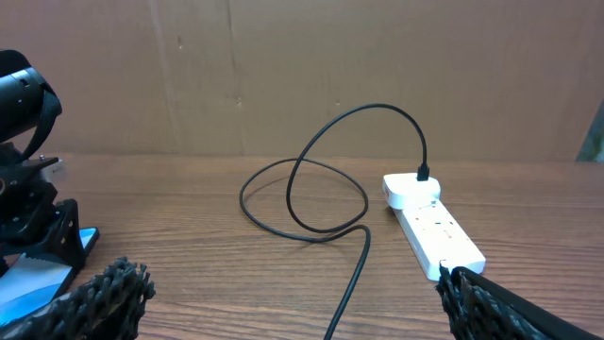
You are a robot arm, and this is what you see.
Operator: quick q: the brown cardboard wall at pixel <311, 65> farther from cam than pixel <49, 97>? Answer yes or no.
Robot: yes
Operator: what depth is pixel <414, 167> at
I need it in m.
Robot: Around 0.572 m.
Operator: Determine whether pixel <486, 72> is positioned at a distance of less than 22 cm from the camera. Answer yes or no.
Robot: no
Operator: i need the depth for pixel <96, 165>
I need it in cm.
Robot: I'd estimate 61.6 cm.
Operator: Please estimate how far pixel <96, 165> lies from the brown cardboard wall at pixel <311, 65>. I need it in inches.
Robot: My estimate is 18.6 in.
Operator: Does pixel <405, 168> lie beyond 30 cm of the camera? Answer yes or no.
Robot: yes
